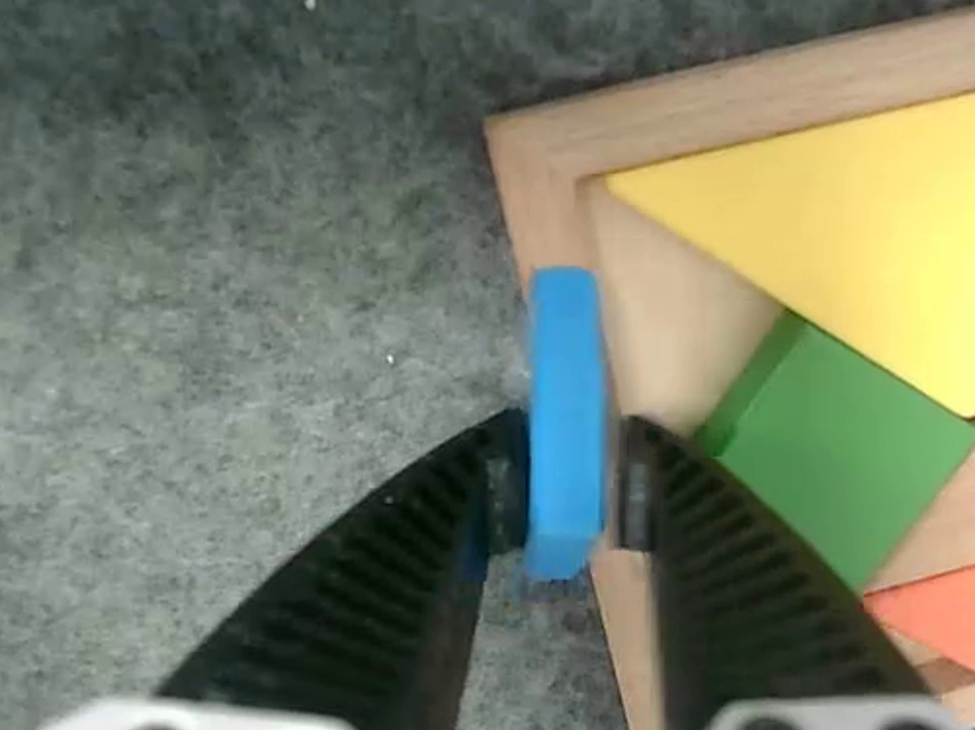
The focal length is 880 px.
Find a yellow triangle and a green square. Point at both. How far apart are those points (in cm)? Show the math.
Yellow triangle: at (934, 213), depth ≈ 12.5 cm
Green square: at (837, 447), depth ≈ 13.3 cm
Gap across the image ≈ 3.6 cm
Depth gap = 13.3 - 12.5 = 0.8 cm
Distance = √(gap across the image² + depth gap²) = √(3.6² + 0.8²) = 3.7 cm
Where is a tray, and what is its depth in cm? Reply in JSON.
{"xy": [546, 155], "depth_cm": 11.5}
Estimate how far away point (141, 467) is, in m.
0.13
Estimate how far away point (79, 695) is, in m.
0.14
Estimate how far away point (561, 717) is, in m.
0.15
